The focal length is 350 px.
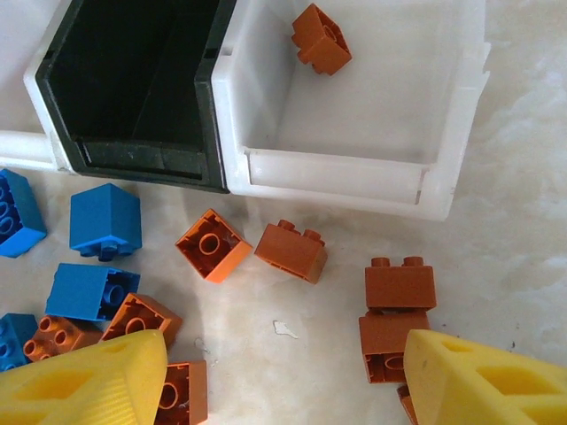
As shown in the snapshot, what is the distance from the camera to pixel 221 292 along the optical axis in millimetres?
219

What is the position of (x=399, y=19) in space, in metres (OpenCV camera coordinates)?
(0.083, -0.141, 0.248)

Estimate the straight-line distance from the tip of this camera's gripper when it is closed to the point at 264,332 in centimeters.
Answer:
11.7

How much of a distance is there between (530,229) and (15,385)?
0.221 meters

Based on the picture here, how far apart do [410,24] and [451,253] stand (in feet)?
0.541

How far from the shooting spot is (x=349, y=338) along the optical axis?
192 mm

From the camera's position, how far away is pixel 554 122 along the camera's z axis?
0.201m

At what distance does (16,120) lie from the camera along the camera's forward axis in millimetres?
308

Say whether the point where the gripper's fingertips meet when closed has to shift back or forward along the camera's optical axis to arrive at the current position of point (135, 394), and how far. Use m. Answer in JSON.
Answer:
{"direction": "back", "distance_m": 0.017}

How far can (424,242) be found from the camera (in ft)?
0.650

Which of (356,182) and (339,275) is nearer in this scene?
(356,182)

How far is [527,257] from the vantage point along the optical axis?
182 millimetres

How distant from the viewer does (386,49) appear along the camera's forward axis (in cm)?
24.3

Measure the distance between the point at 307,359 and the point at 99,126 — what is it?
8.25 inches

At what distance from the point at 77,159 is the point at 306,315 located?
0.183m

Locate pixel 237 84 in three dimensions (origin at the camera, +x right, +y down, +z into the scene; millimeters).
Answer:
(-23, -68, 178)

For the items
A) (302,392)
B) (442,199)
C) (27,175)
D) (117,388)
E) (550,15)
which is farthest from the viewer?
(27,175)

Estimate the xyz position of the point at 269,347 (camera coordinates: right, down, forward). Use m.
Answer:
(-0.008, 0.076, 0.201)

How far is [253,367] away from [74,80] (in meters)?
0.212

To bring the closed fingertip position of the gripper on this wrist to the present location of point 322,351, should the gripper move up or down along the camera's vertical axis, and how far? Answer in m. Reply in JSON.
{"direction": "down", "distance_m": 0.040}

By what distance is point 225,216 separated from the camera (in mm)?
235

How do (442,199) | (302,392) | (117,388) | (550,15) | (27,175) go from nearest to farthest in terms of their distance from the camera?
1. (117,388)
2. (442,199)
3. (302,392)
4. (550,15)
5. (27,175)

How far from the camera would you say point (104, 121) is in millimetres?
248

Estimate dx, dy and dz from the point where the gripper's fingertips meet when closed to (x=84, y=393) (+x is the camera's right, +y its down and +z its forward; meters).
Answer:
(-0.036, -0.004, -0.032)

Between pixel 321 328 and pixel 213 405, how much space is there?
0.251 ft

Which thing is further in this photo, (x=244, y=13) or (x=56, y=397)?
(x=244, y=13)

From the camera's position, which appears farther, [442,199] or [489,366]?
[442,199]
